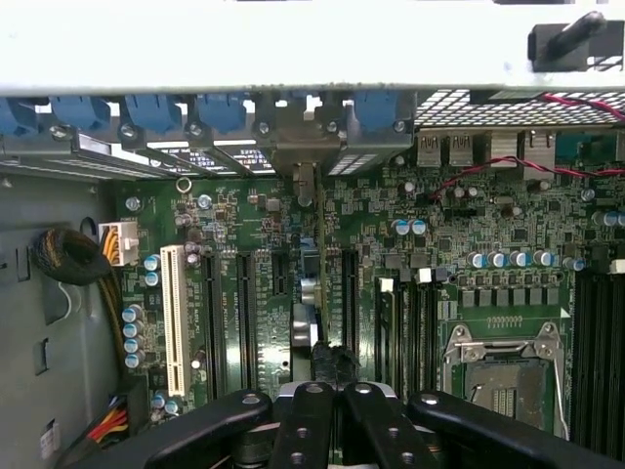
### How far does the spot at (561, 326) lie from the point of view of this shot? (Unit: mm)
236

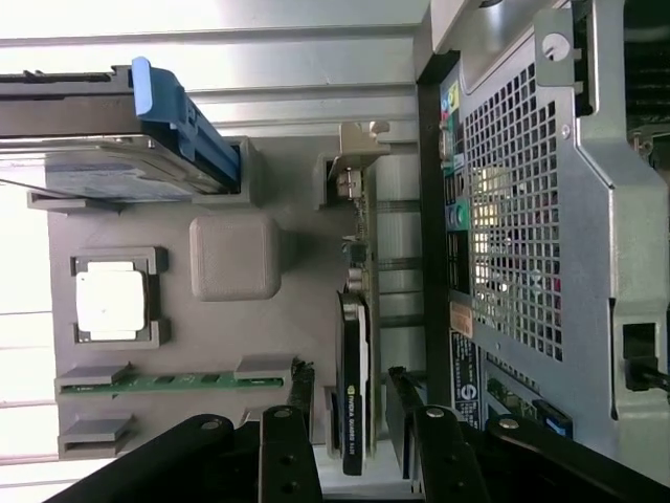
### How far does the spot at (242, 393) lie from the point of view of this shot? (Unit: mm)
277

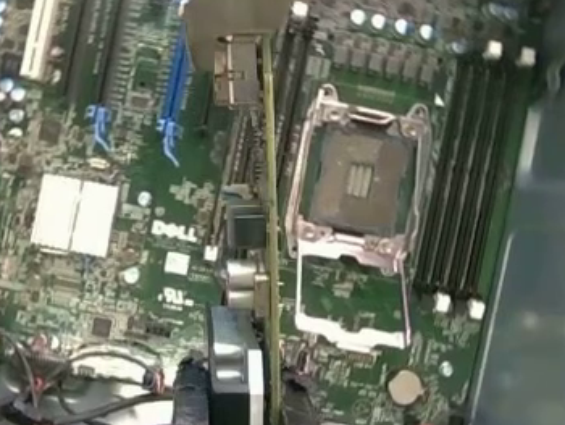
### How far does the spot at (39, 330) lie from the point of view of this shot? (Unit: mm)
359

